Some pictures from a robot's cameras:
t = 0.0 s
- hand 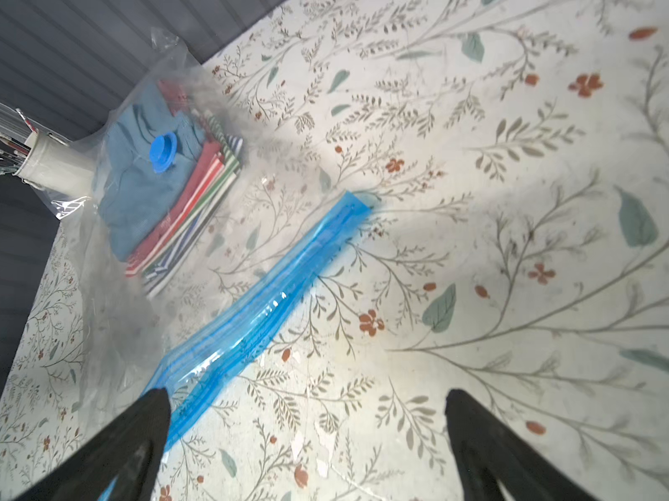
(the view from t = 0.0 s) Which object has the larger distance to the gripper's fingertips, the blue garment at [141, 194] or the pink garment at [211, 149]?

the blue garment

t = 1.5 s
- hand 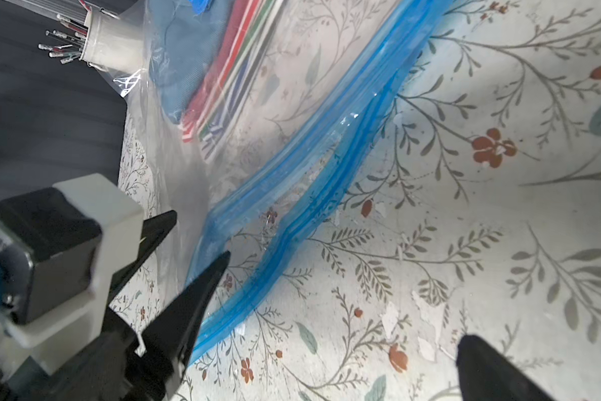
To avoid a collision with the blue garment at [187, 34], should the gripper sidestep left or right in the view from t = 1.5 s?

right

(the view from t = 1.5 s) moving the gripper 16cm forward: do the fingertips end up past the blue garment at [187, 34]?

no

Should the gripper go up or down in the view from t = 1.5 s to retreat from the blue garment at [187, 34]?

down

